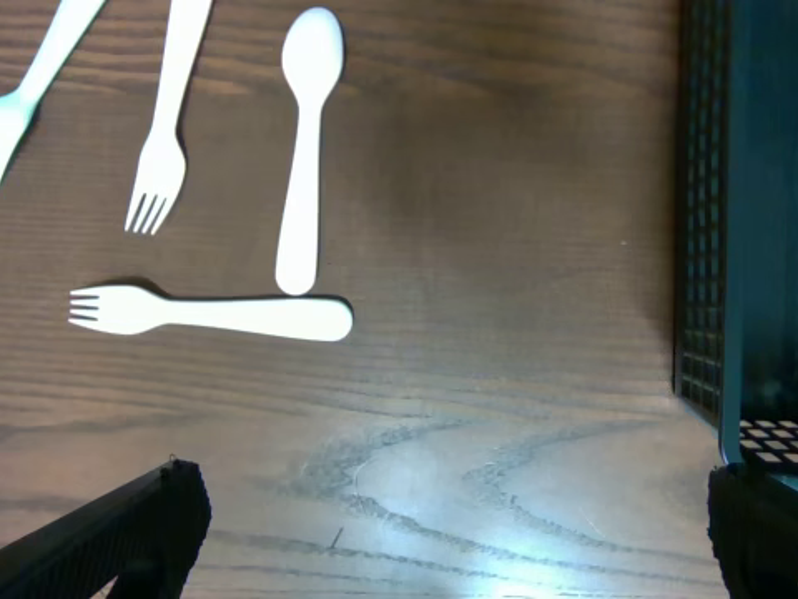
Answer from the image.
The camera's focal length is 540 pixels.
If a perception system reported the white handle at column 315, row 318's side relative to the gripper in the camera view with left and right swapped by a bug, which side would it report, right or left?
1: left
2: right
Answer:
2
If you had to nudge the white handle into the gripper's reach, which direction, right or left, in the camera frame would you nudge it?
1: right
2: left
Answer:
1
